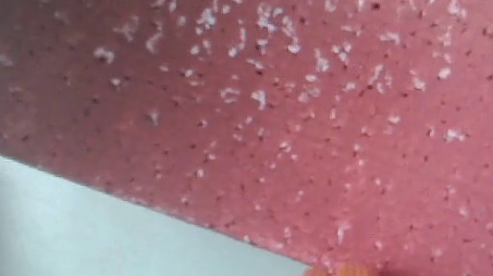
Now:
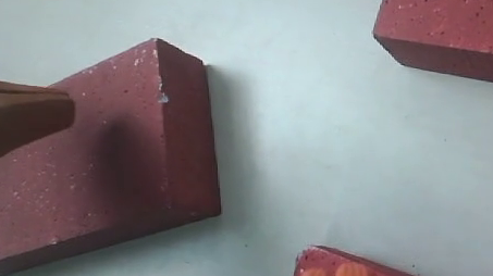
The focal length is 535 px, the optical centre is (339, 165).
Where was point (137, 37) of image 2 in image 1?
out of view
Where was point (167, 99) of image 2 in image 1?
out of view
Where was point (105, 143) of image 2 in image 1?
out of view
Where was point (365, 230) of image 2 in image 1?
out of view
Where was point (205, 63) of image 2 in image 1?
out of view
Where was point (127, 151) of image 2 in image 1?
out of view
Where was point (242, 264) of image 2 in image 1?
out of view
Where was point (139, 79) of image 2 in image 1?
out of view
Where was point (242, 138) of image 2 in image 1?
out of view
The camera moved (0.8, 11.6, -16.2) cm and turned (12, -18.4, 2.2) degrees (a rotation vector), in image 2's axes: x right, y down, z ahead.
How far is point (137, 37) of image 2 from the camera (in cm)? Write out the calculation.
In image 1: out of view, so can't triangulate
Depth ~ 44.4 cm
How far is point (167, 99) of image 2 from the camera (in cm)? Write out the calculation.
In image 1: out of view, so can't triangulate
Depth ~ 34.5 cm
